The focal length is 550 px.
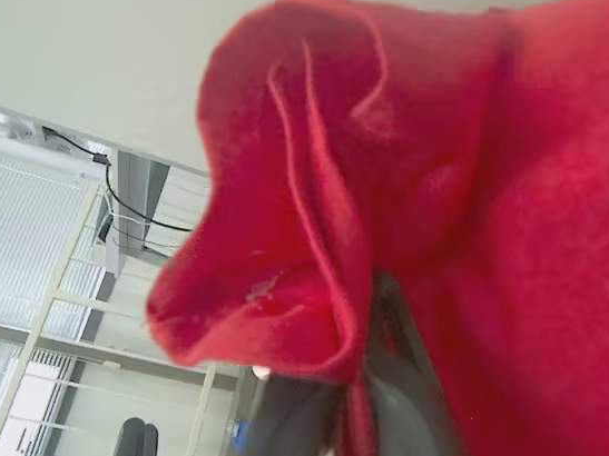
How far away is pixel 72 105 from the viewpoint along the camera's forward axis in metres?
1.072

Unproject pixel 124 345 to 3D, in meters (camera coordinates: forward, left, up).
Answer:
(2.764, 0.886, -0.580)

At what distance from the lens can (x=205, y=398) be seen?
9.083ft

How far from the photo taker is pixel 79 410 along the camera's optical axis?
8.505 ft

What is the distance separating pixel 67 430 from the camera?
2538 millimetres

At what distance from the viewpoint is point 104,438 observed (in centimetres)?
254.9

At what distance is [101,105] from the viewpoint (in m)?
1.049

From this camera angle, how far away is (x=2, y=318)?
258.3 cm

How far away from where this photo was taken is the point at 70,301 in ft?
8.711

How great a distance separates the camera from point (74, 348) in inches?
104.80
